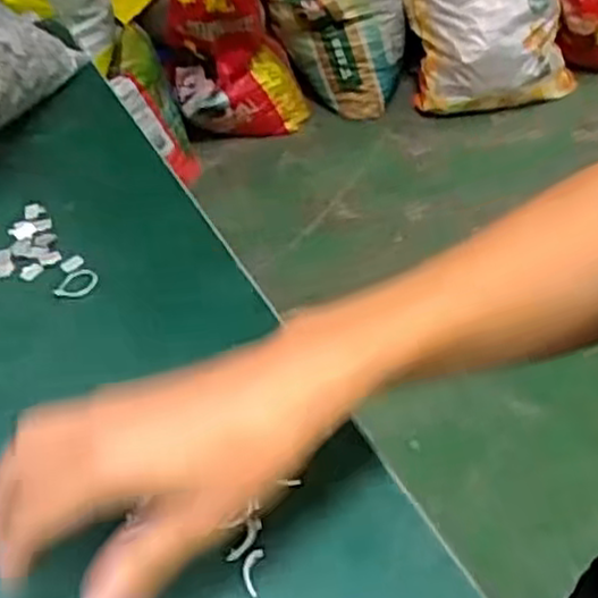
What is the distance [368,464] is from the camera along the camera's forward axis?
378 mm

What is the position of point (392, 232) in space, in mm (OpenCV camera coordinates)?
(173, -124, 1507)

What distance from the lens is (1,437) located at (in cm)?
42.5

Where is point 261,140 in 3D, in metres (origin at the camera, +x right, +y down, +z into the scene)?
(-0.078, -0.345, 1.791)

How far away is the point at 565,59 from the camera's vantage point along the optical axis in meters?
1.806

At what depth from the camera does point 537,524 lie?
3.344 feet

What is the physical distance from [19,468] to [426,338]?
6.38 inches

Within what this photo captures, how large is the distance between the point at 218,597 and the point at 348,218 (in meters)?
1.275

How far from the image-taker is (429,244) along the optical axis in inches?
59.68

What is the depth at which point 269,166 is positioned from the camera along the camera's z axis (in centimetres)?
166.1

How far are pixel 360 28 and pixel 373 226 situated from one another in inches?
19.78

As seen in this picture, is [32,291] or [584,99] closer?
[32,291]

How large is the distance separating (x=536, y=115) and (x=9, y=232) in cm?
148.5

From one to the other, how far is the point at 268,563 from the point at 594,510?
32.29 inches

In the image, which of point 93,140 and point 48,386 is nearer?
point 48,386

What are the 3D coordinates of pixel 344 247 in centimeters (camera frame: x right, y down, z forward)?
(8.6, -9.6, 153.2)

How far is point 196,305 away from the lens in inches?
18.48

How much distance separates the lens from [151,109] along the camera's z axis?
5.281 ft

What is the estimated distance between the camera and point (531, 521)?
1.018m

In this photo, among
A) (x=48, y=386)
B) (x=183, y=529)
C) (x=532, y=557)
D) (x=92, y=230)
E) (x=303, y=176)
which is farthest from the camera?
(x=303, y=176)

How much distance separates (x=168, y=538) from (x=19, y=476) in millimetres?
65

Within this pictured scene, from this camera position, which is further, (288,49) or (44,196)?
(288,49)

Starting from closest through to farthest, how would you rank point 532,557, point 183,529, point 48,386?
point 183,529
point 48,386
point 532,557
